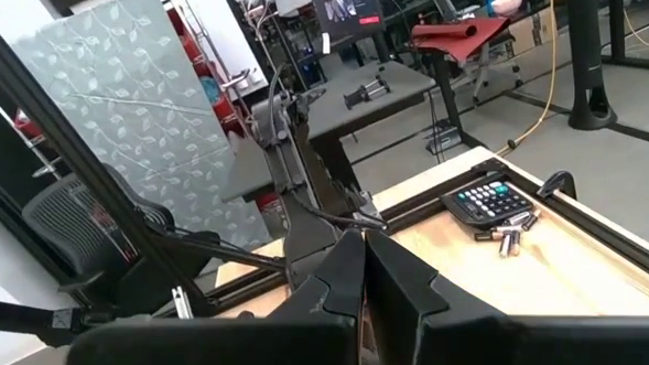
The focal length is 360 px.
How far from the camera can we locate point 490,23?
6.913ft

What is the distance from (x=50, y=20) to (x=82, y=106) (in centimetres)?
146.4

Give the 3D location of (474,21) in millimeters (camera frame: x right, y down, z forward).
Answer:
(941, -1009, 2211)

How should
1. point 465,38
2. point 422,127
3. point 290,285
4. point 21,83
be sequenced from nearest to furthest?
point 290,285 < point 21,83 < point 465,38 < point 422,127

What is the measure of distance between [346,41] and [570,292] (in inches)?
40.60

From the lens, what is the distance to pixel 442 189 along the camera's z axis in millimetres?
805

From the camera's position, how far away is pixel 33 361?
8.334ft

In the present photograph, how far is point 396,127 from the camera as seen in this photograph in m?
3.432

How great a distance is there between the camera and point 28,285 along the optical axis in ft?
8.294

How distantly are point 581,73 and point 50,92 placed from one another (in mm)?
3077

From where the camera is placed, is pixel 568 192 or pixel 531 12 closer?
pixel 568 192

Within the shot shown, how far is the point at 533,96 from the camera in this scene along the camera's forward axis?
111.23 inches

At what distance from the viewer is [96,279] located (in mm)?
1426

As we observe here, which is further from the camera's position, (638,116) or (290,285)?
(638,116)

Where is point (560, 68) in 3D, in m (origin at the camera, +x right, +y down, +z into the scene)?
(2.043, -0.983, 3.027)

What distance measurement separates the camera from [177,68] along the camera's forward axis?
2056 mm

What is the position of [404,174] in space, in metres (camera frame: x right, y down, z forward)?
(0.585, -0.056, 2.588)

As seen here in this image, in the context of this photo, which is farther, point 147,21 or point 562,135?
point 562,135

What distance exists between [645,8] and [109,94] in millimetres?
4454

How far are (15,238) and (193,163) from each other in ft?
4.545

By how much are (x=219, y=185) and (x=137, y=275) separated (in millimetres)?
834

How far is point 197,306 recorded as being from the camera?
772mm

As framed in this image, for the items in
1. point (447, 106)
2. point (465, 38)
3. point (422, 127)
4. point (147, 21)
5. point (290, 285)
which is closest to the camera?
point (290, 285)
